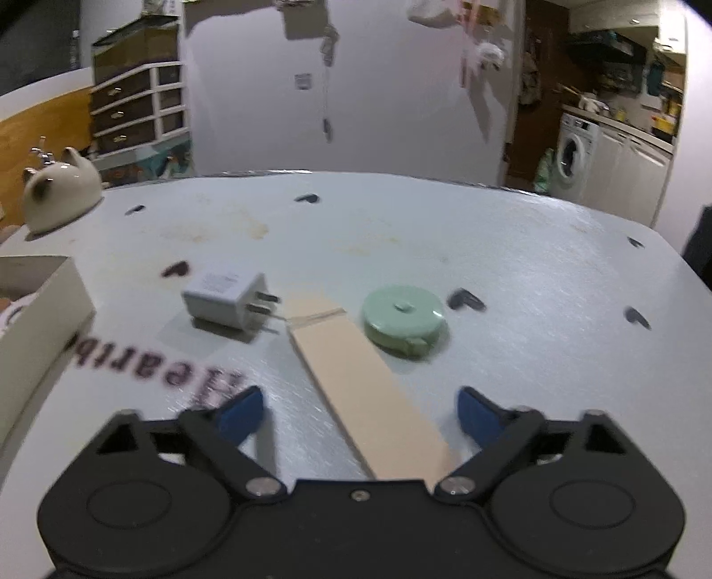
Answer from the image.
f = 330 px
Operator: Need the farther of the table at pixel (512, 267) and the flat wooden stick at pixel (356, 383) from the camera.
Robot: The table
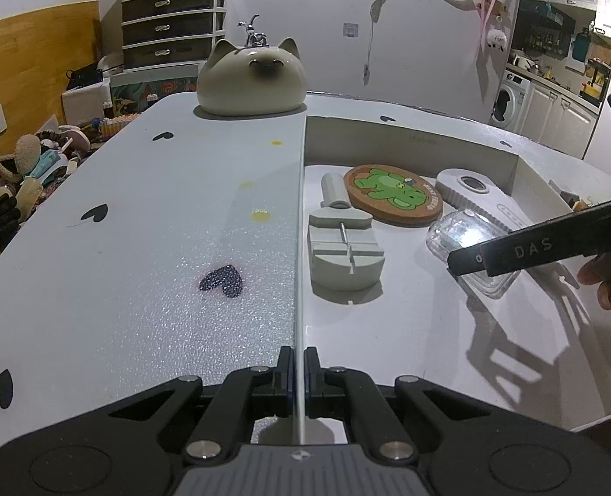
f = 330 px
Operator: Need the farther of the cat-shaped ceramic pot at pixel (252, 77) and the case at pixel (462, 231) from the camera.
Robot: The cat-shaped ceramic pot
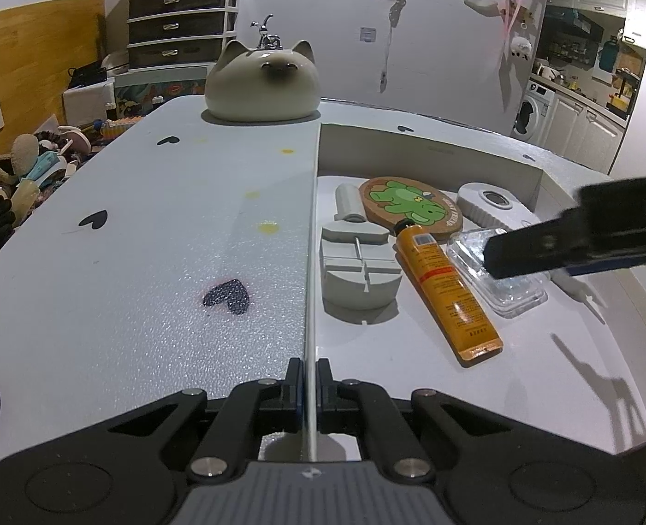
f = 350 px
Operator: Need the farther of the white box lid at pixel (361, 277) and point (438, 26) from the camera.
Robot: Point (438, 26)
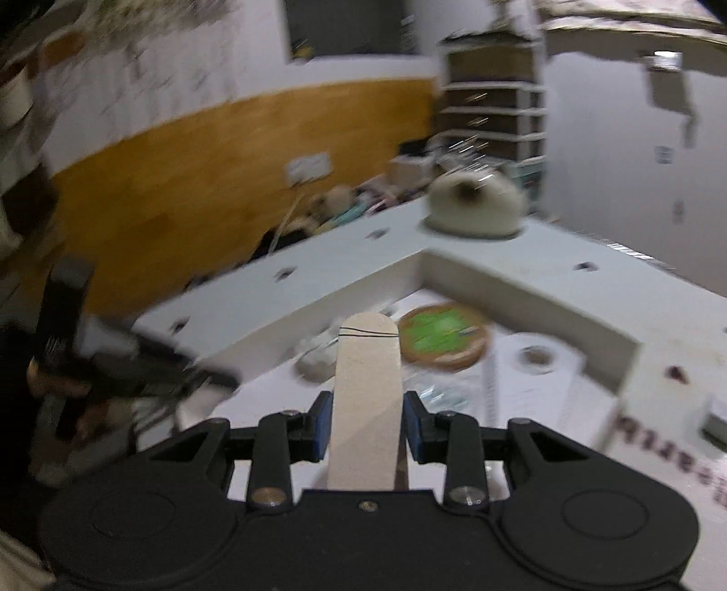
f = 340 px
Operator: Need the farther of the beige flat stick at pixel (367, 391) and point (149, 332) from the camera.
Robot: Point (149, 332)
